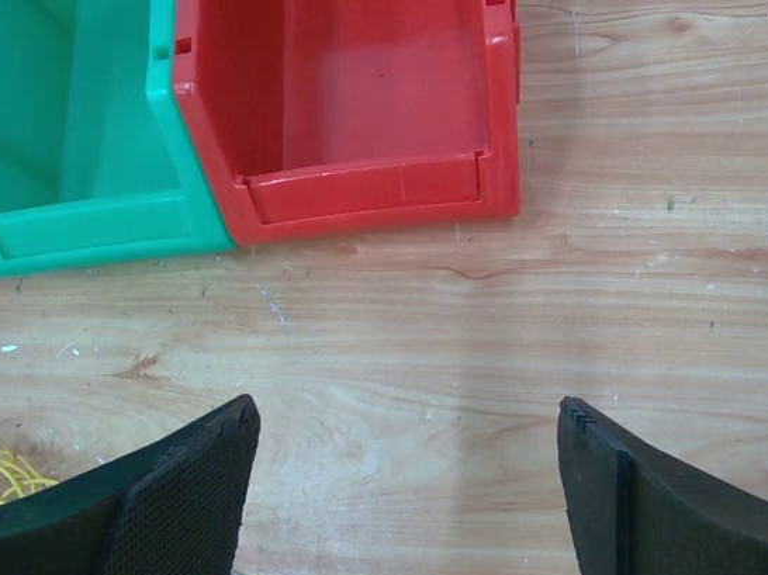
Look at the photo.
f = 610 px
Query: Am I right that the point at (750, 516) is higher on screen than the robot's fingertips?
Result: No.
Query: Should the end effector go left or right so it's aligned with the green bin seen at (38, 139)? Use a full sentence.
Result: To center on the green bin seen at (38, 139), the arm must translate left.
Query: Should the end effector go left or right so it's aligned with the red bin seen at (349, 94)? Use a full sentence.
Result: To center on the red bin seen at (349, 94), the arm must translate left.
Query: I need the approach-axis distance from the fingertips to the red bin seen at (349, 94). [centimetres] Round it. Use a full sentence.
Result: In the pointing direction, the distance still to close between the jaws and the red bin seen at (349, 94) is 20 centimetres.
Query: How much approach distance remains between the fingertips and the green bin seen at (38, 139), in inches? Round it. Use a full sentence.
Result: Looking down the gripper's axis, the fingertips are behind the green bin seen at (38, 139) by 7 inches.
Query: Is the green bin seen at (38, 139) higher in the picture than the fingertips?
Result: Yes.
